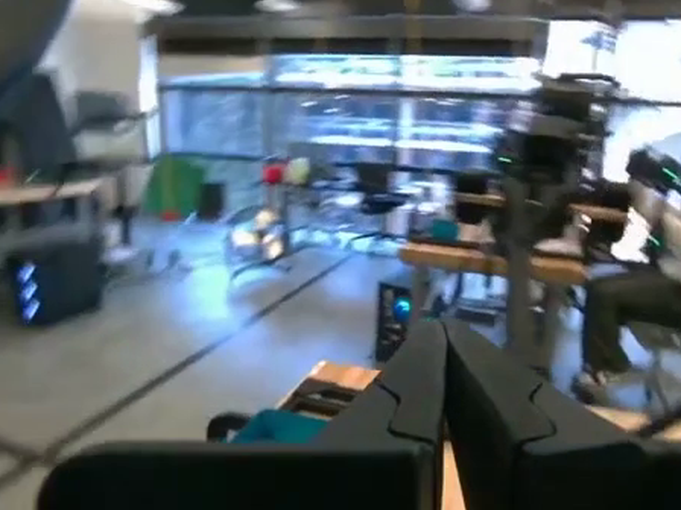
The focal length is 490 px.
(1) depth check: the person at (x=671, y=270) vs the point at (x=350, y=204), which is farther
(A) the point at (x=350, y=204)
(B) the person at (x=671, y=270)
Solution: A
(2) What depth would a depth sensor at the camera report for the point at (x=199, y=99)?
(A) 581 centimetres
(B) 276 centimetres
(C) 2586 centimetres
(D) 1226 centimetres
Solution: A
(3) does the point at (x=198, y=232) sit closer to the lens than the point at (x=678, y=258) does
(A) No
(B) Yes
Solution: A
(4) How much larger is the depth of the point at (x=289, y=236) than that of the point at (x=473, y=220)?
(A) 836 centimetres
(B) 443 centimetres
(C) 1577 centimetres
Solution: B
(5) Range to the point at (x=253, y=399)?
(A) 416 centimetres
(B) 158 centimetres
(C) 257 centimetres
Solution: C
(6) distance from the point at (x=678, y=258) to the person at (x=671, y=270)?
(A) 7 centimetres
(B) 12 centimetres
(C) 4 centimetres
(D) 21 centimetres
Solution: A
